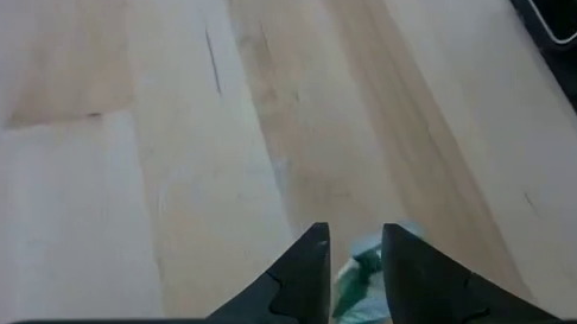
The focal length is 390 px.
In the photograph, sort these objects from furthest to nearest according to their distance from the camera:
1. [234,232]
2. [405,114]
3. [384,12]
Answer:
[384,12] > [405,114] > [234,232]

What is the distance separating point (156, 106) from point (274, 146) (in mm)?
48

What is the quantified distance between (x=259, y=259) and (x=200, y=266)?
2.0 cm

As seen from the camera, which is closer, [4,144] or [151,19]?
[4,144]

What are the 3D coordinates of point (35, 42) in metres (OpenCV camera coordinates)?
(-0.098, -0.047, 0.159)

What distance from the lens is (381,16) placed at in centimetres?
17.8

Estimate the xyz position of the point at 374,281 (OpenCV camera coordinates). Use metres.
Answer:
(0.029, 0.041, 0.128)

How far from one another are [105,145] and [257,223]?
0.06 meters

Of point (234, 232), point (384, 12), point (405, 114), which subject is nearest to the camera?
point (234, 232)

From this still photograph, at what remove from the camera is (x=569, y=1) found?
0.16 meters

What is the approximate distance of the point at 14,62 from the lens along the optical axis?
155 mm

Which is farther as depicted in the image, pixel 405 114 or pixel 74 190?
pixel 405 114

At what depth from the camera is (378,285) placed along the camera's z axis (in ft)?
0.42

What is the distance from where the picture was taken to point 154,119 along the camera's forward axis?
0.493 feet

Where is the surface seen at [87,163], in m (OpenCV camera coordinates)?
(-0.071, 0.001, 0.142)

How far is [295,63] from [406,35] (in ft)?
0.18

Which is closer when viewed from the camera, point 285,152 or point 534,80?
point 285,152

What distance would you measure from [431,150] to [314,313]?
105 millimetres

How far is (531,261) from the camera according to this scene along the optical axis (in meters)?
0.14

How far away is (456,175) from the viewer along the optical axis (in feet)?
0.49

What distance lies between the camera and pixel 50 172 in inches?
5.51

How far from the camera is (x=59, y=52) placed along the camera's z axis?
158 millimetres

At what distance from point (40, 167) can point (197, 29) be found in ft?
0.26
